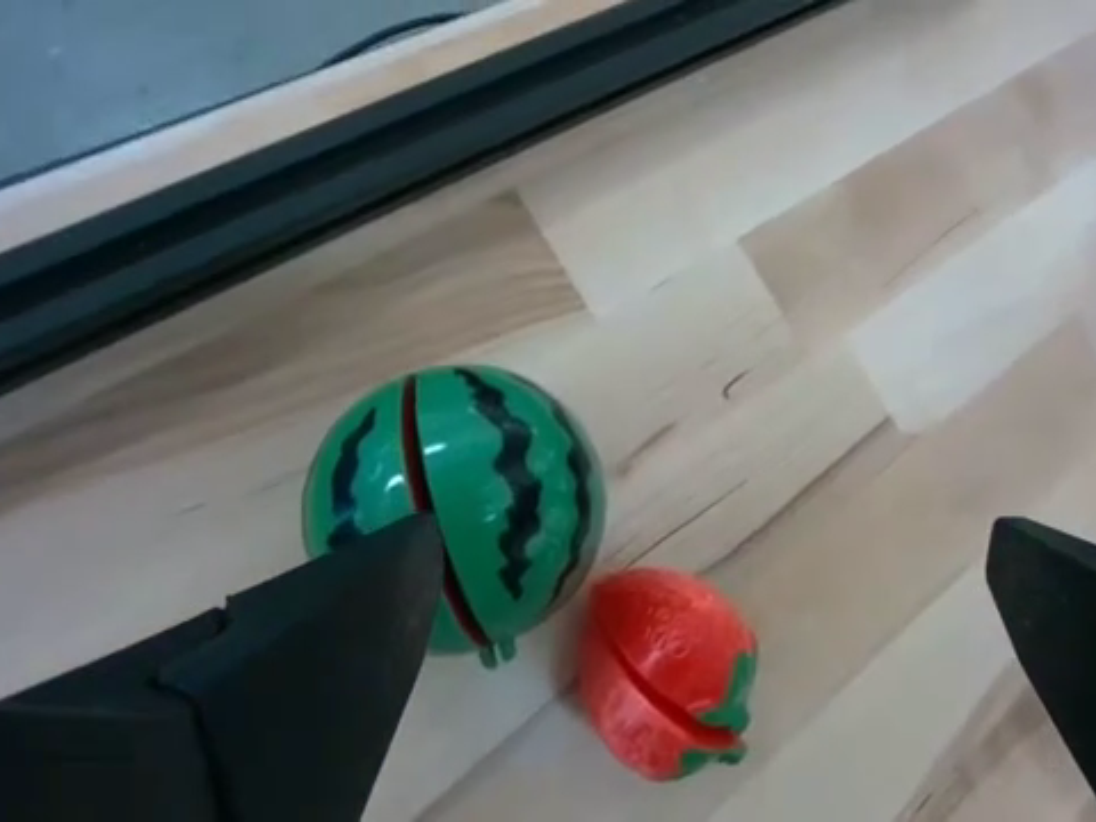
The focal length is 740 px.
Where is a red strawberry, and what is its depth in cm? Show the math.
Location: (665, 670)
Edge pixels: (574, 673), (754, 673)
Apparent size = 754 - 574 = 180 px
True size ≈ 4.4 cm
Distance = focal length · true size / apparent size = 740 · 4.4 / 180 = 18.1 cm
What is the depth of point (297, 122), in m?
0.19
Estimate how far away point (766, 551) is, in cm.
22.0
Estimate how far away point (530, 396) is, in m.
0.16
